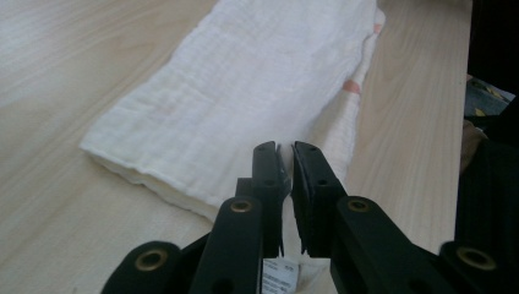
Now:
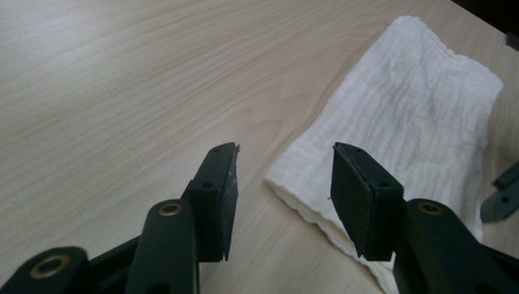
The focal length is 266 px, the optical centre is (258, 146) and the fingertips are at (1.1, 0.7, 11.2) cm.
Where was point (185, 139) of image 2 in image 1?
[45, 66]
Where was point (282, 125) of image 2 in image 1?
[154, 47]
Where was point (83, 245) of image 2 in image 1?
out of view
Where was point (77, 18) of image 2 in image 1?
out of view
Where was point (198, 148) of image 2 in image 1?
[59, 75]
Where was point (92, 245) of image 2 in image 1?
out of view
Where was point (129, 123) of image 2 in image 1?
out of view
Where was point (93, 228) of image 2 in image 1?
out of view
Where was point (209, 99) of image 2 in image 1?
[76, 31]
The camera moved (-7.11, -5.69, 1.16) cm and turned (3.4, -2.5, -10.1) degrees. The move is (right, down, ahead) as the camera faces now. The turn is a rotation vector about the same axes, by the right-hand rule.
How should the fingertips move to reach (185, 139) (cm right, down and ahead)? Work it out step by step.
Same point in image 1: (45, 66)
Lens distortion: small
Corrected for the turn = (45, 66) rotated by (-3.4, 2.5, 10.1) degrees = (82, 52)
Parallax in x = 82 − 185 = -103 px
Pixels from centre = 82 − 258 = -176 px
Depth = (focal length × move right − pixels from centre × move ahead) ÷ parallax = (266 × (-7.11) − (-176) × 1.16) ÷ (-103) = (-1891.26 − (-204.16)) ÷ (-103) = -1687.1 ÷ (-103) = 16.4 cm
Right of the camera = (x − centre x) × depth ÷ focal length = (185 − 258) × 16.4 ÷ 266 = -4.5 cm
Down from the camera = (y − centre y) × depth ÷ focal length = (139 − 146) × 16.4 ÷ 266 = -0.4 cm
From the fingertips = (right, down, depth) − fingertips = (-4.5, -0.4, 16.4) − (1.1, 0.7, 11.2) = (-5.6, -1.1, 5.2) cm
Between the fingers? no
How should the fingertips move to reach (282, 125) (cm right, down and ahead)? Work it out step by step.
Same point in image 1: (154, 47)
Lens distortion: small
Corrected for the turn = (154, 47) rotated by (-3.4, 2.5, 10.1) degrees = (186, 51)
Parallax in x = 186 − 282 = -96 px
Pixels from centre = 186 − 258 = -72 px
Depth = (focal length × move right − pixels from centre × move ahead) ÷ parallax = (266 × (-7.11) − (-72) × 1.16) ÷ (-96) = (-1891.26 − (-83.52)) ÷ (-96) = -1807.74 ÷ (-96) = 18.8 cm
Right of the camera = (x − centre x) × depth ÷ focal length = (282 − 258) × 18.8 ÷ 266 = 1.7 cm
Down from the camera = (y − centre y) × depth ÷ focal length = (125 − 146) × 18.8 ÷ 266 = -1.5 cm
From the fingertips = (right, down, depth) − fingertips = (1.7, -1.5, 18.8) − (1.1, 0.7, 11.2) = (0.6, -2.2, 7.6) cm
Between the fingers? no
